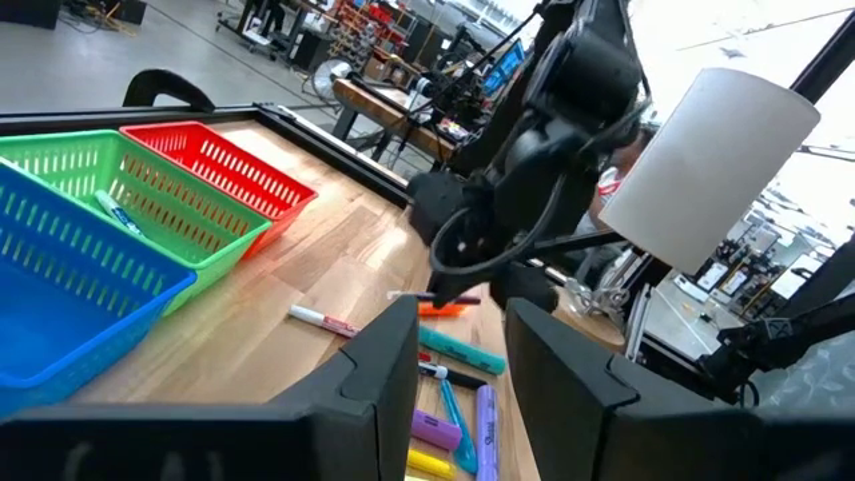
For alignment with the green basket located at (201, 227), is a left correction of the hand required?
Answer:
yes
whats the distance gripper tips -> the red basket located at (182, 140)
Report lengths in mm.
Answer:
445
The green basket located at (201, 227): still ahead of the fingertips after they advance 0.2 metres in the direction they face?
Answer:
yes
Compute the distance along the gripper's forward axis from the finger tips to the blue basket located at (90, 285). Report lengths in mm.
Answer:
146
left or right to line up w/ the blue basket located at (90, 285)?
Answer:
left
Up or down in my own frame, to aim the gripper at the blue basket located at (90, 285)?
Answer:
down
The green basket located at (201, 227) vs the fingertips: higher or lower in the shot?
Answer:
higher
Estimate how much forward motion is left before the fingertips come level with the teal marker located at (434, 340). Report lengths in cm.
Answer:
28.4
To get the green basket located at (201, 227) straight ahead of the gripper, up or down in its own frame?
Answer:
down
